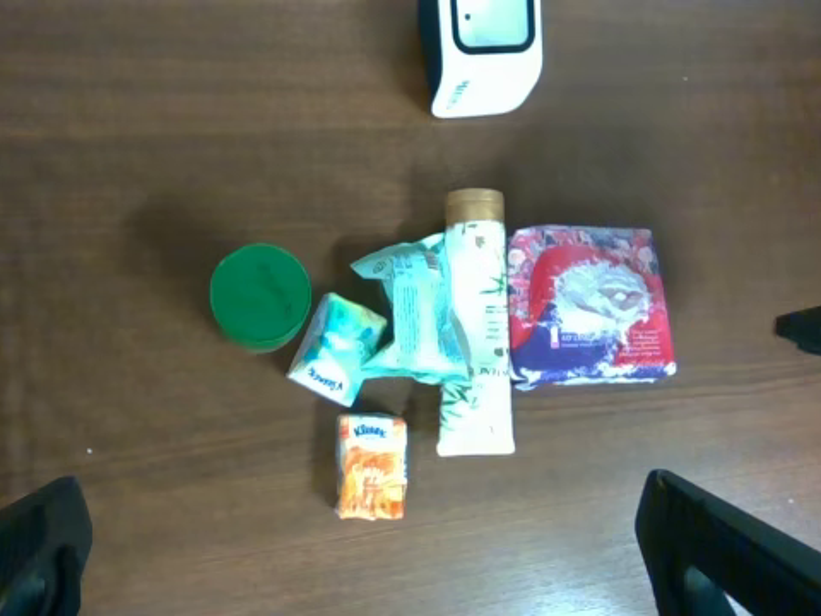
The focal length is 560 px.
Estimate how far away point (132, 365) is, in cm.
41.8
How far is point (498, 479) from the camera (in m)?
0.460
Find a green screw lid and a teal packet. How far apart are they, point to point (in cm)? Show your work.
Green screw lid: at (260, 291), depth ≈ 36.2 cm
Teal packet: at (425, 356), depth ≈ 41.0 cm
Gap across the image ≈ 12.1 cm
Depth gap = 41.0 − 36.2 = 4.8 cm
Distance = √(gap across the image² + depth gap²) = √(12.1² + 4.8²) = 13.0 cm
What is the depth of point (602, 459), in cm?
48.1
